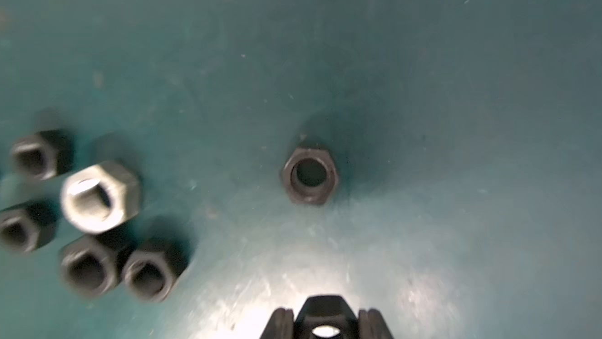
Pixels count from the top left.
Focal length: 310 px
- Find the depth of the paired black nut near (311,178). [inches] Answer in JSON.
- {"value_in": 4.9}
